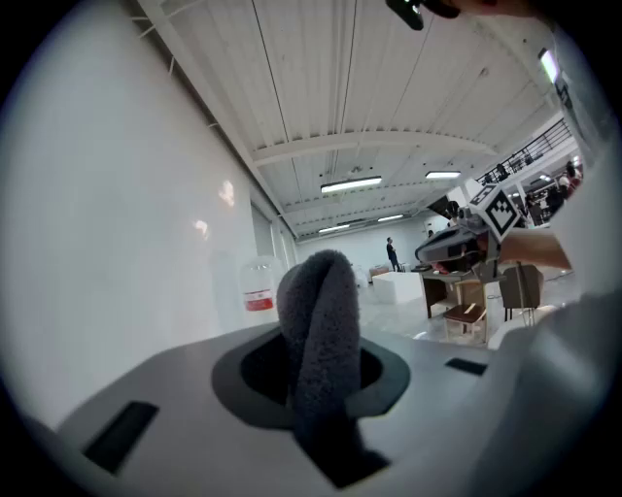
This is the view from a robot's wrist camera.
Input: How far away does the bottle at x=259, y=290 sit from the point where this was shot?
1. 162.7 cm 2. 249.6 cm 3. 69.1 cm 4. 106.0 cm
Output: 3.
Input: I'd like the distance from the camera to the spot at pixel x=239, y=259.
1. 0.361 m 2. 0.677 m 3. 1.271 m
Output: 3.
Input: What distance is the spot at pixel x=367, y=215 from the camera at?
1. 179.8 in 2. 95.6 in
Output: 1.
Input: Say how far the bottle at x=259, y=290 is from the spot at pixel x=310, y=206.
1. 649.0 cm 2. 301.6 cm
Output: 2.
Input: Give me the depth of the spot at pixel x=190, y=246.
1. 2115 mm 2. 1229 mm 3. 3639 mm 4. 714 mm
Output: 4.
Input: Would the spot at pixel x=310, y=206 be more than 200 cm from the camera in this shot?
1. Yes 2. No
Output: 1.
